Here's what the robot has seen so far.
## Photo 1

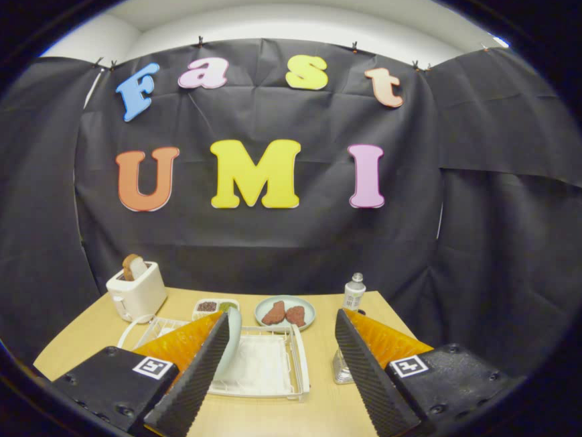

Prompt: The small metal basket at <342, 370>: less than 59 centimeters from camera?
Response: Yes

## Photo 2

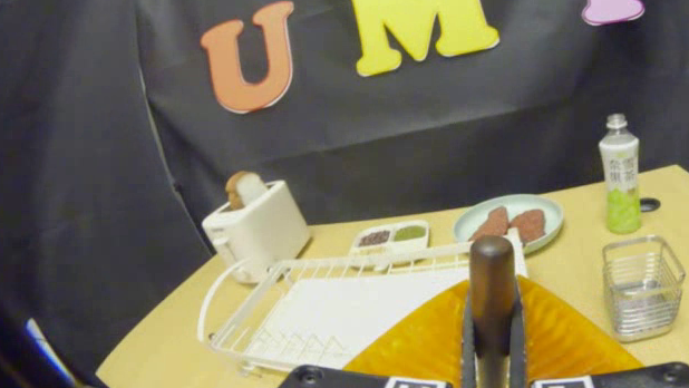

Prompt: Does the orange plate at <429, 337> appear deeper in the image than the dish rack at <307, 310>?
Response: No

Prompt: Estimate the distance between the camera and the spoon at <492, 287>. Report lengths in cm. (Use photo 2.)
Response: Somewhere near 9.5 centimeters.

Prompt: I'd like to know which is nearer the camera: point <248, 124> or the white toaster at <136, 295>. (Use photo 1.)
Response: The white toaster at <136, 295> is nearer the lens.

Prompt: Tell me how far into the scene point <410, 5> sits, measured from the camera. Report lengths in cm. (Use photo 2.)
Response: About 69.9 centimeters.

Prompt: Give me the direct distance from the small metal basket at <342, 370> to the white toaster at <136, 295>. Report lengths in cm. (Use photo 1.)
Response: My estimate is 58.6 centimeters.

